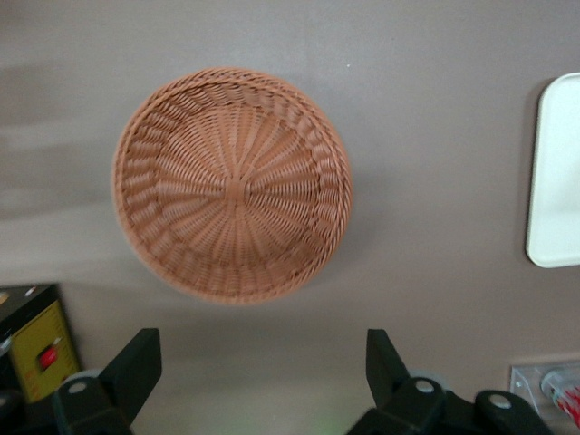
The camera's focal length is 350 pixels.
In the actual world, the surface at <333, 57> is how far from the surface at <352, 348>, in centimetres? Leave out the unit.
42.7
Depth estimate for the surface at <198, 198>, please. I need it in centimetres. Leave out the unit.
47.5
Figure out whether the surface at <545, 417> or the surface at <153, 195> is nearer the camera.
surface at <153, 195>
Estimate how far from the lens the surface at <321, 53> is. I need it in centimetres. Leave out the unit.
43.6
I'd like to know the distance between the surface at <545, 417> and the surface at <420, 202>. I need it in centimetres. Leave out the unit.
45.3
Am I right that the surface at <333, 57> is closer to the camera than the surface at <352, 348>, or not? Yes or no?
yes
